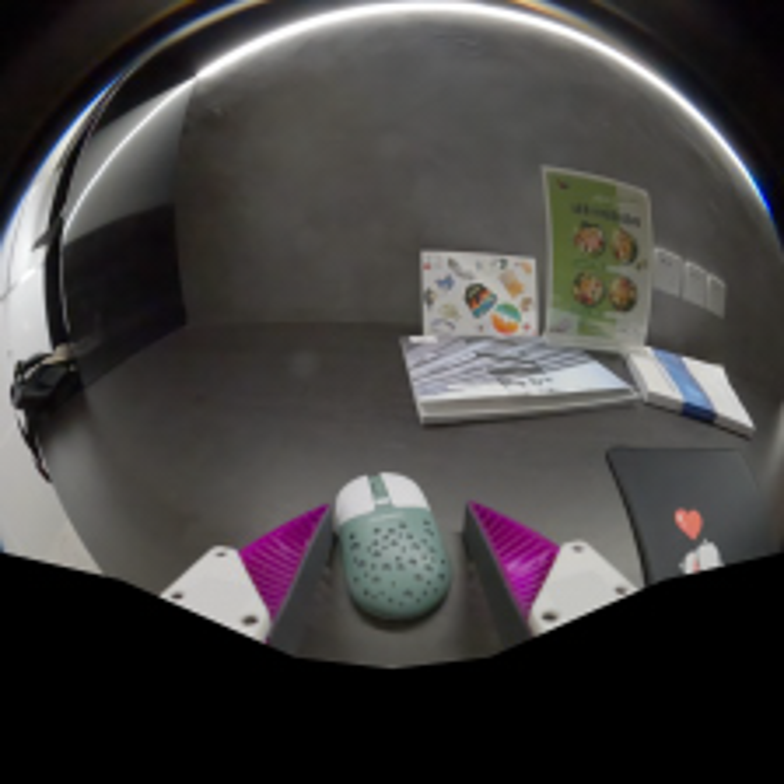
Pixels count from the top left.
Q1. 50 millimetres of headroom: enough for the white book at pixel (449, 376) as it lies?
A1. Yes.

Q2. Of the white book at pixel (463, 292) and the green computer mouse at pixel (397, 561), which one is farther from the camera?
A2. The white book.

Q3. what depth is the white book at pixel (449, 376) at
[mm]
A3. 368 millimetres.

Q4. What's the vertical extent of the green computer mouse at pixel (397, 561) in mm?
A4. 45 millimetres.

